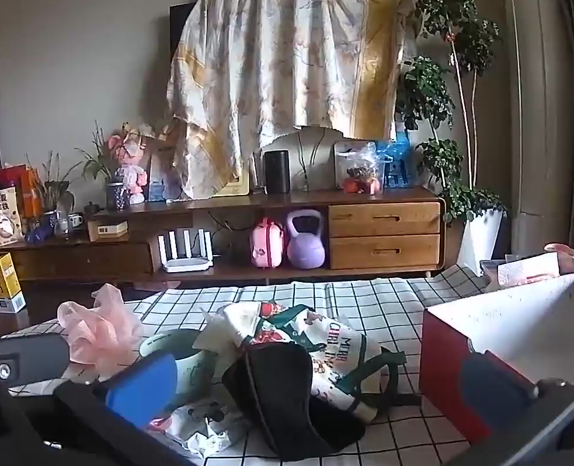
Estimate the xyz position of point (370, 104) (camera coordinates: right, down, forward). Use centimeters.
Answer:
(39.2, -61.7, 200.3)

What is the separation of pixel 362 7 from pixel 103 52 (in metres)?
1.405

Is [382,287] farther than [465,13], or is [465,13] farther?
[465,13]

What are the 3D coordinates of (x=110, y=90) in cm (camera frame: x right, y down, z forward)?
(-98.2, -78.5, 217.7)

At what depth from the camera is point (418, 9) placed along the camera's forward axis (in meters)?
1.768

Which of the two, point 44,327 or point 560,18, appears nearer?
point 44,327

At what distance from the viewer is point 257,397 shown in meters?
0.401

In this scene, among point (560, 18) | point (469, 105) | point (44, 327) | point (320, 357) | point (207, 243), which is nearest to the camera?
point (320, 357)

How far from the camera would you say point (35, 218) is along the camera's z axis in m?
2.278

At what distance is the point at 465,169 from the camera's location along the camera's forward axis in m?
1.960

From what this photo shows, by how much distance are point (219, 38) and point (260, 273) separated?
116.2 centimetres

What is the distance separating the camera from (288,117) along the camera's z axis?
6.609ft

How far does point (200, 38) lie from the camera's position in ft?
6.515

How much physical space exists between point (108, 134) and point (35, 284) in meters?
0.974

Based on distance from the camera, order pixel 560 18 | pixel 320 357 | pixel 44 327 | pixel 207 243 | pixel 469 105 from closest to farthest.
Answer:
pixel 320 357
pixel 44 327
pixel 560 18
pixel 469 105
pixel 207 243

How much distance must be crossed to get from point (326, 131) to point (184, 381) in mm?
1852

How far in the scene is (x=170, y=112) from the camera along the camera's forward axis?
6.681 ft

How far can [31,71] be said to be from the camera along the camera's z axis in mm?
2182

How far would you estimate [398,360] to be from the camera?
0.518 meters

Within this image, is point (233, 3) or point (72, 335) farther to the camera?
point (233, 3)

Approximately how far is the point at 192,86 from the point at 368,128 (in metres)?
0.867

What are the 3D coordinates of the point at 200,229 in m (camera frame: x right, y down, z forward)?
(-0.430, -0.018, 2.144)

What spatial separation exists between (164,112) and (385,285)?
1.738 m
